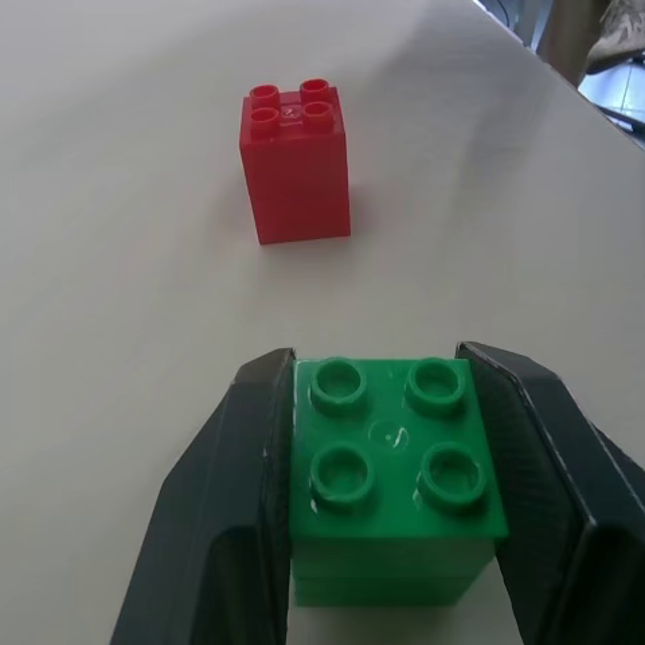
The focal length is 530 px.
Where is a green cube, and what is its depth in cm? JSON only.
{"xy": [398, 469], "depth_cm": 7.8}
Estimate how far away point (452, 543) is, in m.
0.073
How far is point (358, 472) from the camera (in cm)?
7.8
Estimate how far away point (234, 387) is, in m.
0.078
